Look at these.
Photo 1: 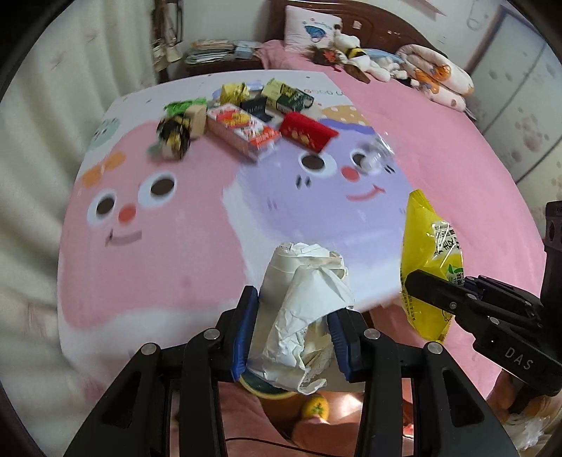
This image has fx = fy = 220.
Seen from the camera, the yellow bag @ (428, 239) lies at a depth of 4.6 inches.
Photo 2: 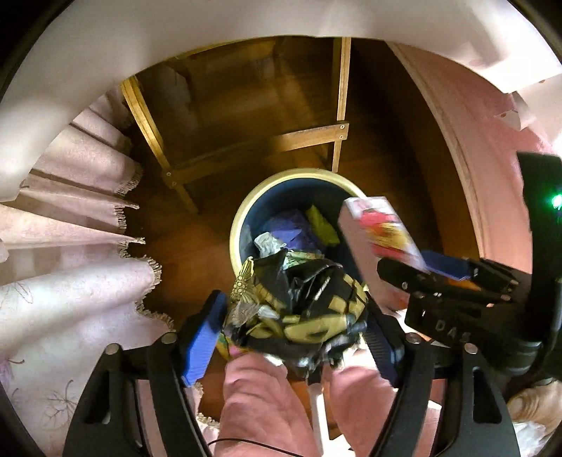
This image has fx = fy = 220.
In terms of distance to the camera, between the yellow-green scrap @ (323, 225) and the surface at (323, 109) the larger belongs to the surface at (323, 109).
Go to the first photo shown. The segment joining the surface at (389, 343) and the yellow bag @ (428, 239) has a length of 3.1 inches.
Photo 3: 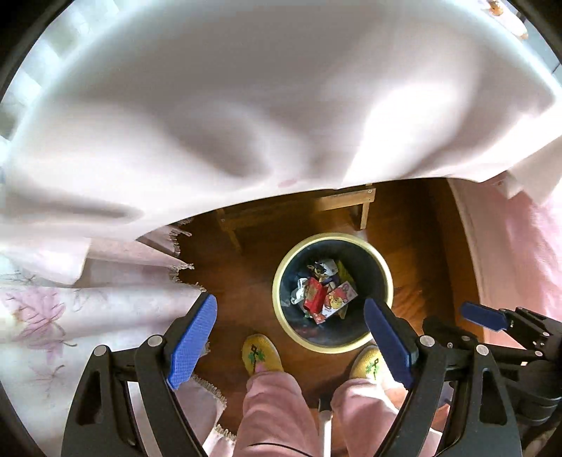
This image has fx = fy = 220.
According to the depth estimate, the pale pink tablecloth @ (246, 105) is 2.2 inches from the camera.
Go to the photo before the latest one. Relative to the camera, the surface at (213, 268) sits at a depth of 19.8 inches.
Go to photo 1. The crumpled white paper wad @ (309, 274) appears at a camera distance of 3.8 inches.
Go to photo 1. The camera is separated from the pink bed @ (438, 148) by 29.1 inches.
